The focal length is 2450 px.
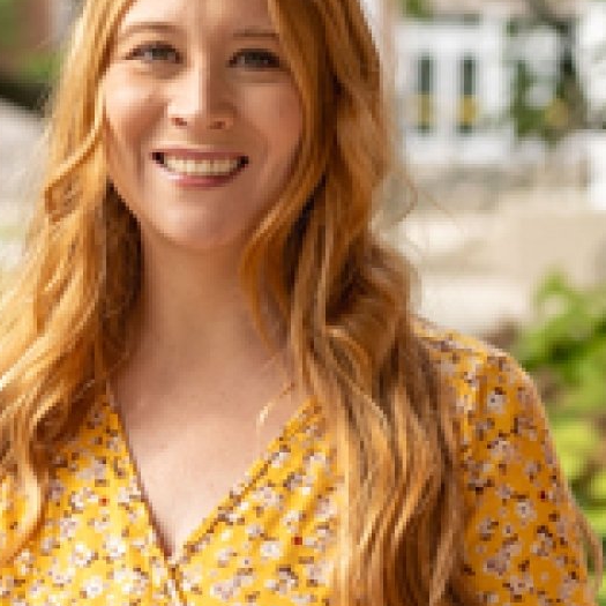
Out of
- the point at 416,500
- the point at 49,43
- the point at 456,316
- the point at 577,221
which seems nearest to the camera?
the point at 416,500

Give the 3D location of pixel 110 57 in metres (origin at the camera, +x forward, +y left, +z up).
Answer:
(2.49, 0.20, 0.25)

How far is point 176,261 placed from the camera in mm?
2560

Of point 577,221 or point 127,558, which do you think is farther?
point 577,221

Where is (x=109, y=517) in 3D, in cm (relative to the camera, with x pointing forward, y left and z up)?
(245, 19, -22)

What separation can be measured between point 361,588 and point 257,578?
0.11 metres

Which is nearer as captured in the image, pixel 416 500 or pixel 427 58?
pixel 416 500

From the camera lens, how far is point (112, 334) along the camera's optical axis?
261cm

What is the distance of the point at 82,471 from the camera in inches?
98.3

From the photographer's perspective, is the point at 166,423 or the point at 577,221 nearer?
the point at 166,423

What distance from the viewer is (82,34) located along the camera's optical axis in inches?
98.8

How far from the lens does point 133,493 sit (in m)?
2.46

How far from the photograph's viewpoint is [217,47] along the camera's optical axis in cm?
244

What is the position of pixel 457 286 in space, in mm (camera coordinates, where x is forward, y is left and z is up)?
(12509, -787, 82)

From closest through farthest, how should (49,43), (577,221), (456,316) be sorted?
(49,43) < (456,316) < (577,221)

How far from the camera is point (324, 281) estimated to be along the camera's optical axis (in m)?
2.50

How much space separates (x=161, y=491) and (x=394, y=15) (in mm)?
7683

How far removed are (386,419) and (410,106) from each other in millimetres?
6914

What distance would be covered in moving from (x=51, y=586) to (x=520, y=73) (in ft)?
18.9

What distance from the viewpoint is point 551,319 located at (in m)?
6.18

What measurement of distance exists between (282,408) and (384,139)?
30cm

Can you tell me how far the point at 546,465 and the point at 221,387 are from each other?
1.13 ft

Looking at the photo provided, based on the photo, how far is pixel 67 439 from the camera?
253 centimetres
